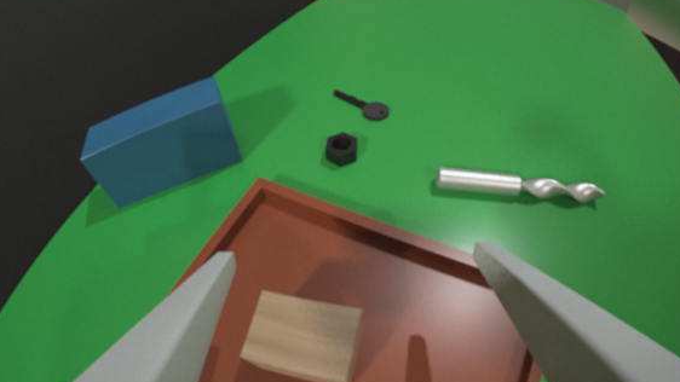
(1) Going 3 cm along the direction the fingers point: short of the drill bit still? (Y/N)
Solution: Y
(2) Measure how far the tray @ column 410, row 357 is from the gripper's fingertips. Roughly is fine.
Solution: 6 cm
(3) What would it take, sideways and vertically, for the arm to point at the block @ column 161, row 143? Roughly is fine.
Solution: left by 11 cm, up by 2 cm
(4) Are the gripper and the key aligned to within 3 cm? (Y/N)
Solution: N
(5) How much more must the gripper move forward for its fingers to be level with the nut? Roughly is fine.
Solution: 12 cm
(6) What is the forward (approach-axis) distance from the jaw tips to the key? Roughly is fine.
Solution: 15 cm
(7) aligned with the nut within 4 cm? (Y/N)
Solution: Y
